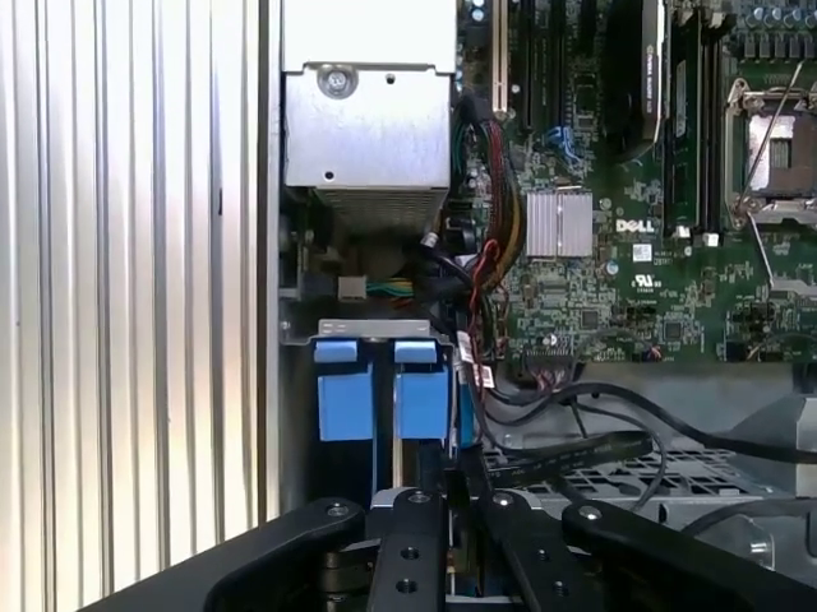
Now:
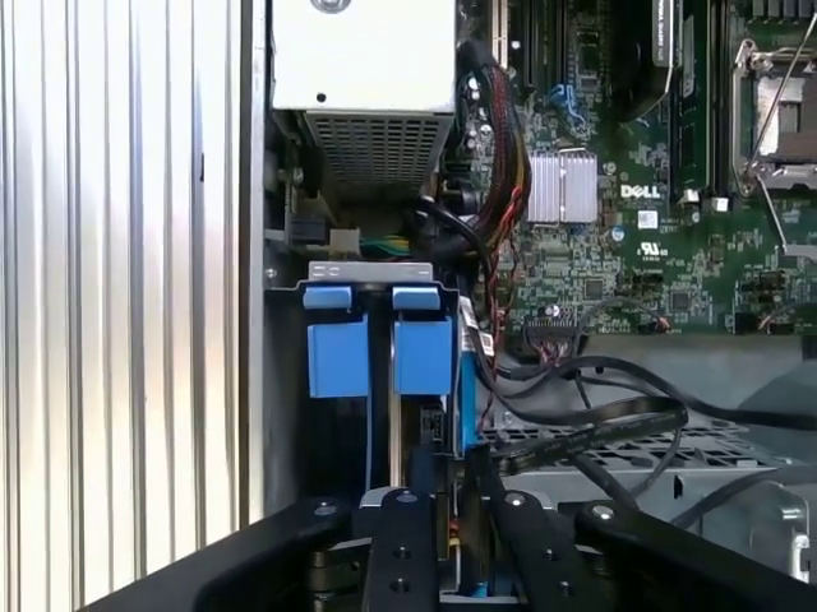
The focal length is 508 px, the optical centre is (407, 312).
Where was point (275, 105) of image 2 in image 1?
[288, 182]
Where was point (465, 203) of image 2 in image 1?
[465, 242]
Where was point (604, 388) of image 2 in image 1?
[598, 416]
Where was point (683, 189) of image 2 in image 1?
[675, 225]
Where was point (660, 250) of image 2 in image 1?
[654, 282]
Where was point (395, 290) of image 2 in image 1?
[396, 344]
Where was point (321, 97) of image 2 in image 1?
[329, 175]
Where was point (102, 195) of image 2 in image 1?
[128, 231]
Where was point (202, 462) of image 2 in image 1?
[221, 479]
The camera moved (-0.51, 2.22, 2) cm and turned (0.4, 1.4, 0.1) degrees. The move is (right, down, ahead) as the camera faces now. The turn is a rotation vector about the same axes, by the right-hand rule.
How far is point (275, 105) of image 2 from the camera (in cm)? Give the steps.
In image 1: (288, 182)
Lens distortion: small
With the camera's turn undone = (288, 182) rotated by (-0.4, -1.4, -0.1) degrees = (275, 185)
Parallax in y = 185 − 105 = 80 px
Pixels from centre = 185 − 312 = -127 px
Depth = (focal length × move down − pixels from centre × move ahead) / parallax = (508 × 2.22 − (-127) × 2) / 80 = (1127.76 − (-254)) / 80 = 1381.76 / 80 = 17.3 cm
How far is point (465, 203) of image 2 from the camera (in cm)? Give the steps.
In image 1: (465, 242)
Lens distortion: small
With the camera's turn undone = (465, 242) rotated by (-0.4, -1.4, -0.1) degrees = (452, 246)
Parallax in y = 246 − 203 = 43 px
Pixels from centre = 246 − 312 = -66 px
Depth = (focal length × move down − pixels from centre × move ahead) / parallax = (508 × 2.22 − (-66) × 2) / 43 = (1127.76 − (-132)) / 43 = 1259.76 / 43 = 29.3 cm
